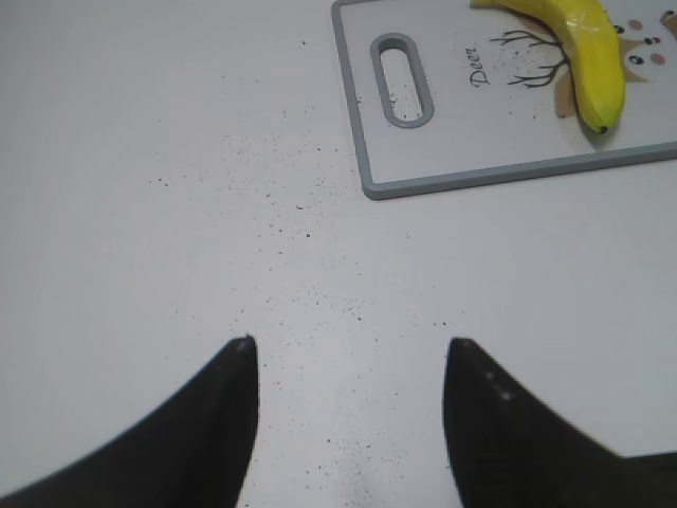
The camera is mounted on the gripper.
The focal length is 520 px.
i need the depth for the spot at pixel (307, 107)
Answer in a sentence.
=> That's 16.8 inches.
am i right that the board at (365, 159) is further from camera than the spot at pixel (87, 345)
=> Yes
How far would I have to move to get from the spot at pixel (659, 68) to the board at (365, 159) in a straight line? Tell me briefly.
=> Just about 9.9 inches.
